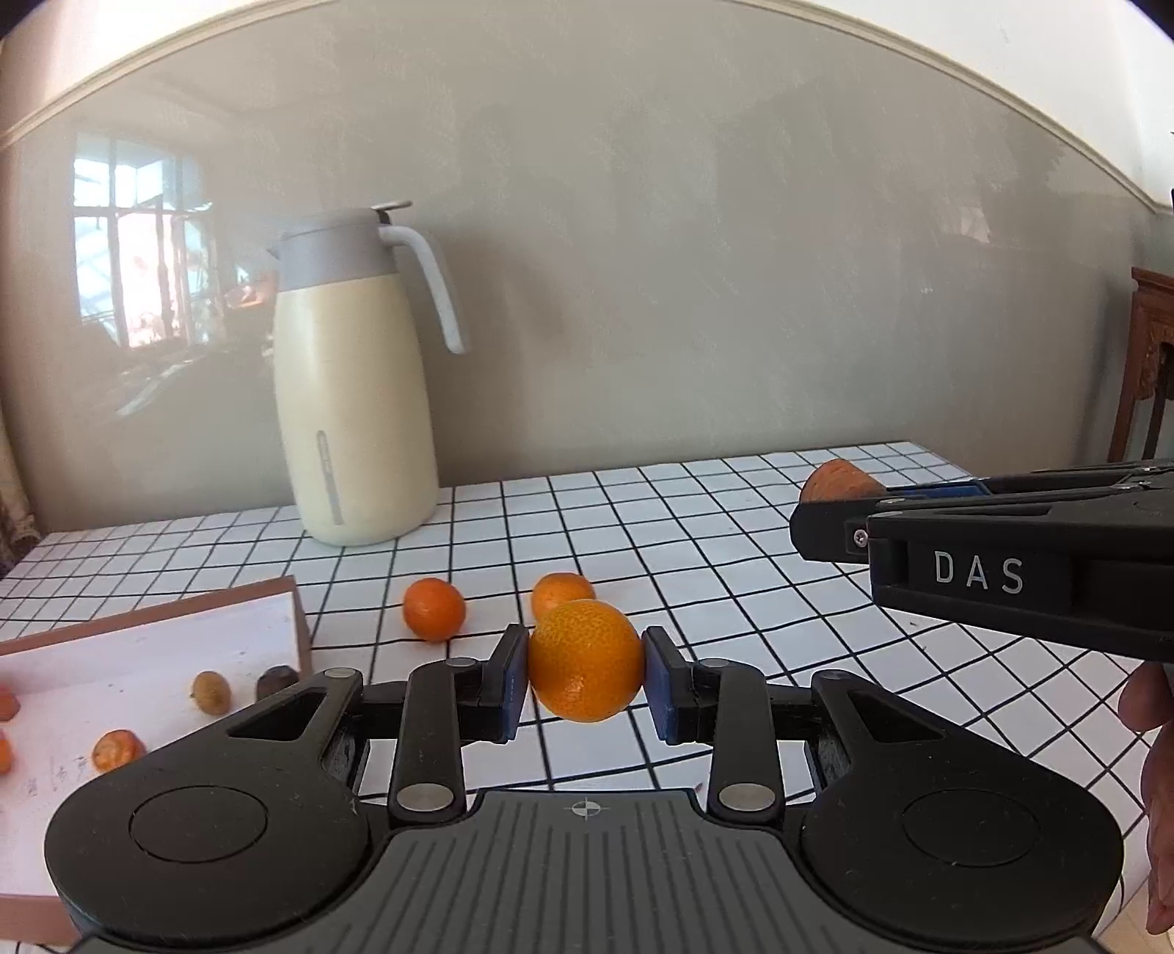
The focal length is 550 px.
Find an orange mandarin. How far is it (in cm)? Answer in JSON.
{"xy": [585, 657], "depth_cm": 13.6}
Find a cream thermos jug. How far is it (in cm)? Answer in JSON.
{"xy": [353, 382], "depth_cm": 38.9}
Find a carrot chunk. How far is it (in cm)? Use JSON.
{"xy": [837, 481], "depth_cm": 17.0}
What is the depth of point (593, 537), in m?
0.450
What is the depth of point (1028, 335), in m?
0.650
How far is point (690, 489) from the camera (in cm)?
52.6
